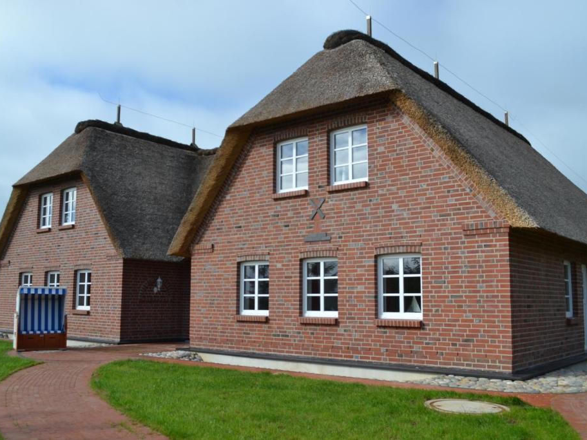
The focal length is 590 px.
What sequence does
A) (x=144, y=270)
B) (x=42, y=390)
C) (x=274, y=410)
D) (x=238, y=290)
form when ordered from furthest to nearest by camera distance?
(x=144, y=270) → (x=238, y=290) → (x=42, y=390) → (x=274, y=410)

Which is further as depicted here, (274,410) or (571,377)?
(571,377)

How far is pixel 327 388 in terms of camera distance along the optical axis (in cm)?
970

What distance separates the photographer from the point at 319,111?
13.2 metres

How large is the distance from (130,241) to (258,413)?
1166 cm

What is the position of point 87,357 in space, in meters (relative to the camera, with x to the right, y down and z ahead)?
(-5.30, 3.53, 15.04)

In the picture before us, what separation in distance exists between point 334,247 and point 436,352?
10.1ft

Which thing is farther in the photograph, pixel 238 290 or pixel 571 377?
pixel 238 290

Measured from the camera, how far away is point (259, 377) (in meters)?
11.1

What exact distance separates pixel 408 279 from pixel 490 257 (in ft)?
5.69

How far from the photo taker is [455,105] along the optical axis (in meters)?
15.1

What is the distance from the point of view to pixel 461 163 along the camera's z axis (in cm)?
1088

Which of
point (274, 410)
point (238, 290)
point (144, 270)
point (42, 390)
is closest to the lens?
point (274, 410)

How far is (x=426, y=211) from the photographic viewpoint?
11.4 m

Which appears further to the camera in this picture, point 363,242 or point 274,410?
point 363,242

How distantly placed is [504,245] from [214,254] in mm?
7343

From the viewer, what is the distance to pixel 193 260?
15530mm

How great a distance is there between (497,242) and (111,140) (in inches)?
607

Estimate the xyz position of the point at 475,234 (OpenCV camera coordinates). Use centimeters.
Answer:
(331, 27, 1076)

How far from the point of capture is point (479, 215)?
423 inches

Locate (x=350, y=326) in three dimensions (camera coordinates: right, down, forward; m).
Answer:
(1.18, 2.22, 12.20)

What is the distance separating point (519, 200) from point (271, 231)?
223 inches

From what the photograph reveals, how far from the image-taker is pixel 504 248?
34.0ft
